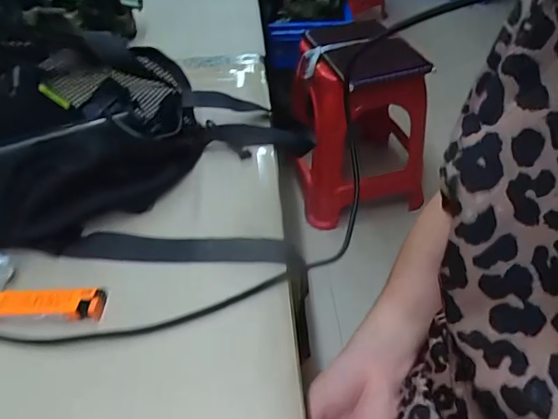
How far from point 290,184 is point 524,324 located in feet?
3.600

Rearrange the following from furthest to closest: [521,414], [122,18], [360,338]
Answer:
[122,18], [360,338], [521,414]

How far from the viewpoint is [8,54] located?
0.577 metres

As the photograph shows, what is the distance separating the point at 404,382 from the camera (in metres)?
0.364

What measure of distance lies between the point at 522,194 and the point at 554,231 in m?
0.021

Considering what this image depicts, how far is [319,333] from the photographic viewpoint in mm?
1401

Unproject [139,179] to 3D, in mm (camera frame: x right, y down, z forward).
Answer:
(-123, -26, 367)

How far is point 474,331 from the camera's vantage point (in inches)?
7.81

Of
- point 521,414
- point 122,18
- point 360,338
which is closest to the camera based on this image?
point 521,414

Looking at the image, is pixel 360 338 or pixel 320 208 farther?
pixel 320 208

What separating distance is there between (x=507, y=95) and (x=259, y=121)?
0.312 meters

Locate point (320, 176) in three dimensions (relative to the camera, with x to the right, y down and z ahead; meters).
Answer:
(0.127, -0.099, 1.231)

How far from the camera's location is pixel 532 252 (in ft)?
0.605

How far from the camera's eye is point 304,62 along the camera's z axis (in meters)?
1.176

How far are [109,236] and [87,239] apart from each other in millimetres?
20

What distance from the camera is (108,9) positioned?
621 mm

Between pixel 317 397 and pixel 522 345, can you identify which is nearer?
pixel 522 345

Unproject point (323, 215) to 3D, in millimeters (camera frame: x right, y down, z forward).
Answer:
(146, 18, 1329)

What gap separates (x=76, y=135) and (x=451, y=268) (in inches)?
11.69

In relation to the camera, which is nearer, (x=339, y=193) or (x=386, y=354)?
(x=386, y=354)

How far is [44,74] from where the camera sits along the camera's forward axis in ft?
1.958

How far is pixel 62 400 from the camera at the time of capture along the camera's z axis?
0.887ft

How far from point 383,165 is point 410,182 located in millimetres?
453
